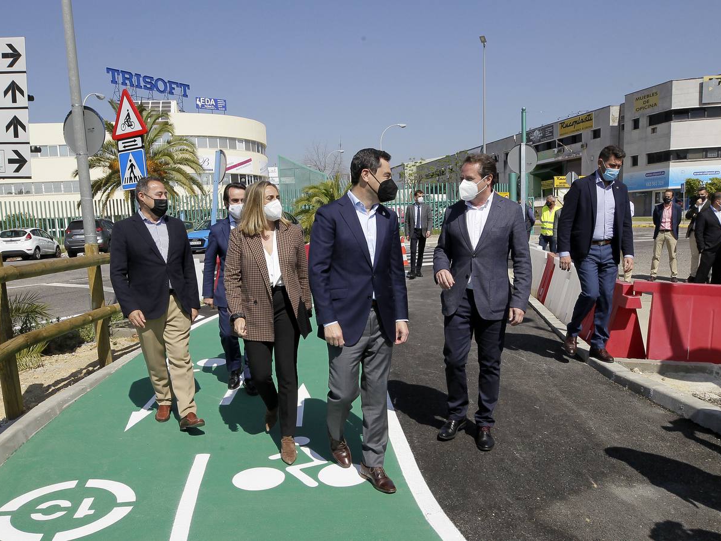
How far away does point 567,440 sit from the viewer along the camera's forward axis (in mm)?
4488

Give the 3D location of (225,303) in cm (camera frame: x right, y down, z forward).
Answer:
(-131, 32, 570)

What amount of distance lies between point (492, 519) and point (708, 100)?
211 feet

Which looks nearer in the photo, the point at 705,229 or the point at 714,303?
the point at 714,303

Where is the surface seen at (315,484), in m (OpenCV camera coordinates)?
(-0.29, 1.38, 3.84)

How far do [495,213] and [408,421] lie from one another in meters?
1.86

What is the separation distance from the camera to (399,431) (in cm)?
475

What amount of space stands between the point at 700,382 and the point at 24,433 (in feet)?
20.0

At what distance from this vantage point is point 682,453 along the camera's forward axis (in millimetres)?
4276

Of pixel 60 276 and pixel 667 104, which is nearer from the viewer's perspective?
pixel 60 276

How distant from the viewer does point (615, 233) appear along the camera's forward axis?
6177 millimetres

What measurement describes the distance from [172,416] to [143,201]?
6.25 feet

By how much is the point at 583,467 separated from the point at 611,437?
2.08 ft

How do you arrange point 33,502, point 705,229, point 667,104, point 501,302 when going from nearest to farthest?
1. point 33,502
2. point 501,302
3. point 705,229
4. point 667,104

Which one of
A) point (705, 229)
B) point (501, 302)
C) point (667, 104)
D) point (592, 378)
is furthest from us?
point (667, 104)

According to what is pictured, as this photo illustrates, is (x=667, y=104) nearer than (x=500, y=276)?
No

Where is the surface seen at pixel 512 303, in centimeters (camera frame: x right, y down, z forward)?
(109, 24, 436)

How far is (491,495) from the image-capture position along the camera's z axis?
3.67m

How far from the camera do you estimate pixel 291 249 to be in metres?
4.31

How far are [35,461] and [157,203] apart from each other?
2082 mm

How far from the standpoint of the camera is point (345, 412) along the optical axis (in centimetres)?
389

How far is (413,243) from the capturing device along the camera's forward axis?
14.1 m

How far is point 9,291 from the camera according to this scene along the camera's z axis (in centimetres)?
1220
